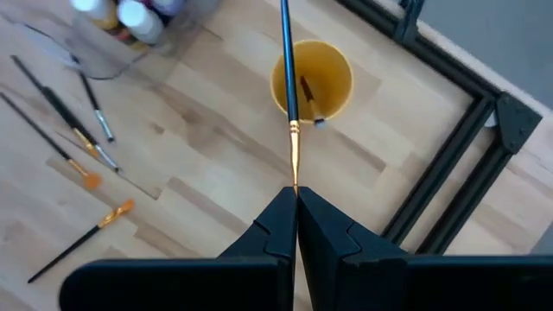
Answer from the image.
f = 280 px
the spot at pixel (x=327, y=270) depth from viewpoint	7 centimeters.
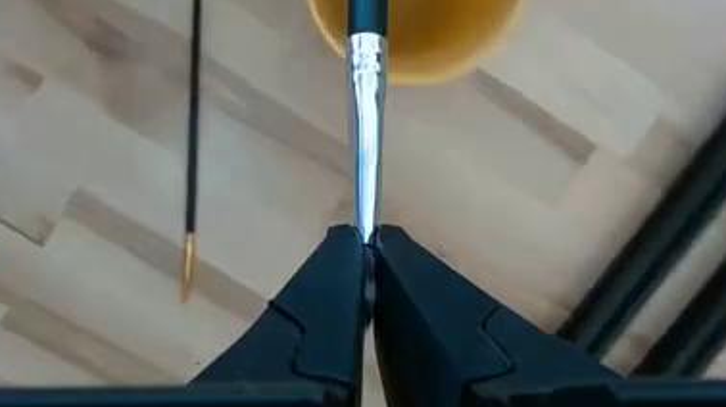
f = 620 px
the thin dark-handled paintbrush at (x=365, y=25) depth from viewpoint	10 centimeters.
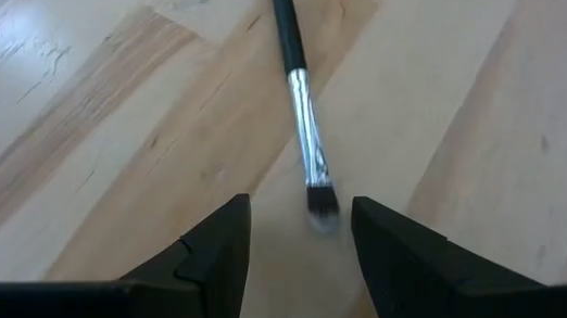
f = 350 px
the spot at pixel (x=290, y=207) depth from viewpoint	12 centimeters.
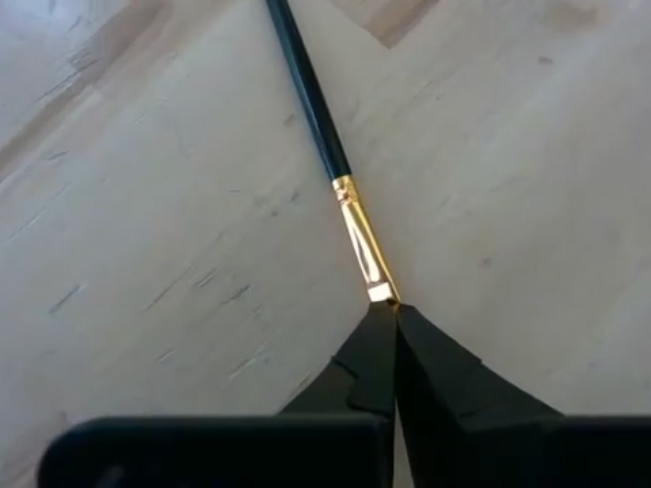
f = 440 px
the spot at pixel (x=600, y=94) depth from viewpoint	10 centimeters.
